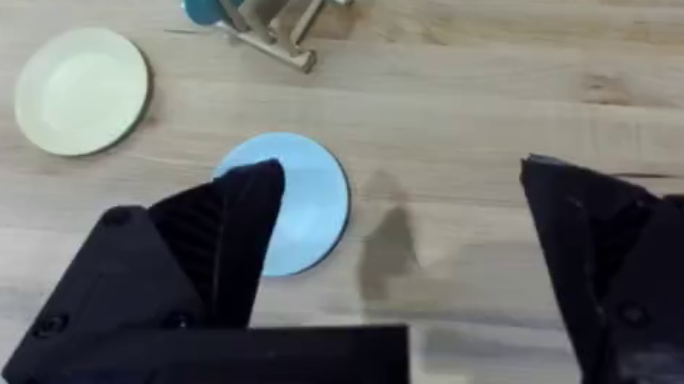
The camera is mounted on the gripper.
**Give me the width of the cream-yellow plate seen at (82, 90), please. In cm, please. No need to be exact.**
12

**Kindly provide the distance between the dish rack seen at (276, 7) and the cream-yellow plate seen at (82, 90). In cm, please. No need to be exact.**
18

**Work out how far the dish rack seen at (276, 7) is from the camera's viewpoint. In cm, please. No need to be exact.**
47

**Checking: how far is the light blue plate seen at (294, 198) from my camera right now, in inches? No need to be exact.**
17

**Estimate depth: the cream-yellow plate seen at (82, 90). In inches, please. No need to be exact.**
18

